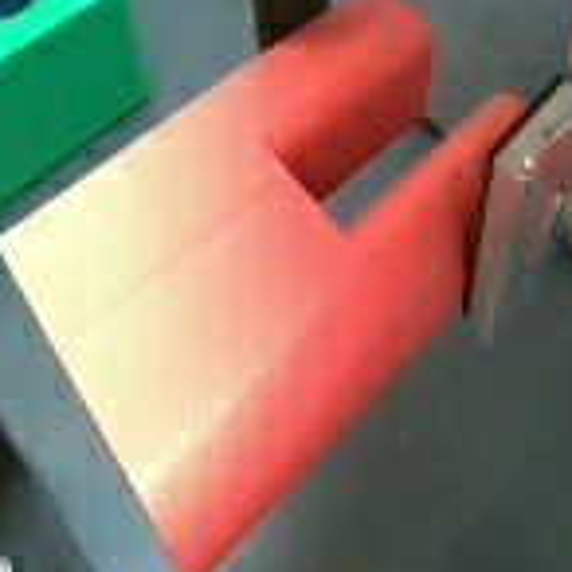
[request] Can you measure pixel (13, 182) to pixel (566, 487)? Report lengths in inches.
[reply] ~10.3 inches
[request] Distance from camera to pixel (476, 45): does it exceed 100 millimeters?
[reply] yep
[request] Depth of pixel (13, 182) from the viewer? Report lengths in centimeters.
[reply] ~30.1 centimeters
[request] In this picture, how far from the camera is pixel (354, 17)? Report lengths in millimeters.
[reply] ~156 millimeters
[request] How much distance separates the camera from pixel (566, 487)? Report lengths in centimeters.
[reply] ~21.0 centimeters
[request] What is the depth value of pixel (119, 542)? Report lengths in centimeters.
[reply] ~21.8 centimeters
